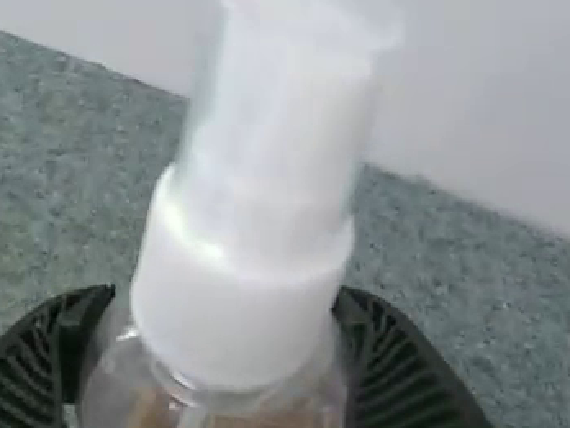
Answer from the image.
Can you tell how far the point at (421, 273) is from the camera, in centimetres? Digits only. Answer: 44.5
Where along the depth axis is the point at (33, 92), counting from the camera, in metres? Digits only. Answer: 0.425
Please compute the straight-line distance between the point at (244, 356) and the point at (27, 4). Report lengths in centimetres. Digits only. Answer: 43.9
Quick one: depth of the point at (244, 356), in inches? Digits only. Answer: 4.2
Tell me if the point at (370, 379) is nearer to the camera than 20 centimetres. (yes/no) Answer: yes
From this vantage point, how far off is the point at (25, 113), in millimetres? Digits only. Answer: 413
